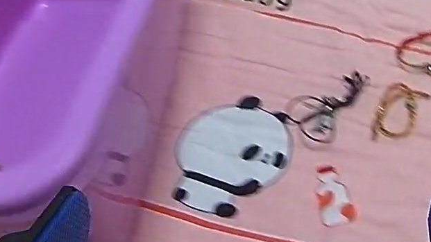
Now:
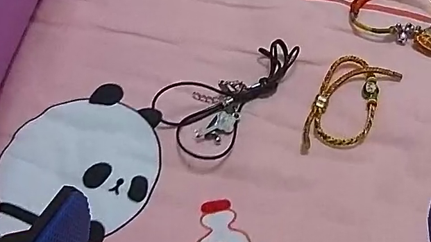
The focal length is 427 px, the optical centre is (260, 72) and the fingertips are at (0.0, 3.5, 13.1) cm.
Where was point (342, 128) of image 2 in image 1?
[394, 126]
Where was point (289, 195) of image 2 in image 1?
[366, 163]
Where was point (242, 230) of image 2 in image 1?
[342, 183]
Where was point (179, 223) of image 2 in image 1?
[305, 179]
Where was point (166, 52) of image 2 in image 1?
[283, 76]
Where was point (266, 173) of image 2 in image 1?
[352, 151]
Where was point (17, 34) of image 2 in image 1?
[172, 59]
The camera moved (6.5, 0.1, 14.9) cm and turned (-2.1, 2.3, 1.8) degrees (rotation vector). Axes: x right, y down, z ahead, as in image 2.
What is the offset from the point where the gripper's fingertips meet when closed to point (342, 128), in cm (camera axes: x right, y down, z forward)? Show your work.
Same point in image 1: (394, 126)
Lens distortion: too large to triangulate
Depth ≈ 23.5 cm
Right of the camera = (x − centre x) × depth ÷ focal length = (342 − 260) × 23.5 ÷ 427 = 4.5 cm
Down from the camera = (y − centre y) × depth ÷ focal length = (128 − 72) × 23.5 ÷ 427 = 3.1 cm
Offset = (right, down, depth) − fingertips = (4.5, 3.1, 23.5) − (0.0, 3.5, 13.1) = (4.5, -0.4, 10.4) cm
Between the fingers? no
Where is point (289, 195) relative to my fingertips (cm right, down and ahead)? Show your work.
Same point in image 1: (366, 163)
Lens distortion: too large to triangulate
Depth ≈ 20.8 cm
Right of the camera ≈ 1.4 cm
Down from the camera ≈ 6.2 cm
Offset = (right, down, depth) − fingertips = (1.4, 6.2, 20.8) − (0.0, 3.5, 13.1) = (1.4, 2.7, 7.7) cm
Between the fingers? no
